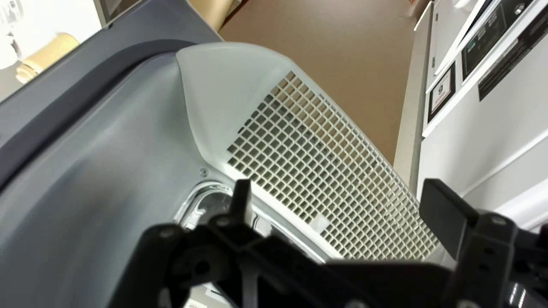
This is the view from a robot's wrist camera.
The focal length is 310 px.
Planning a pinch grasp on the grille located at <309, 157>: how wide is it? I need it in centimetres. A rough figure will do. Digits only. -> 11
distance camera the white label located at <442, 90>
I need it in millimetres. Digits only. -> 807
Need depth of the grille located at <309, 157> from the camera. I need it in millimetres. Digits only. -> 318
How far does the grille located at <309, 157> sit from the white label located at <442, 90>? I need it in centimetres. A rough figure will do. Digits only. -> 65
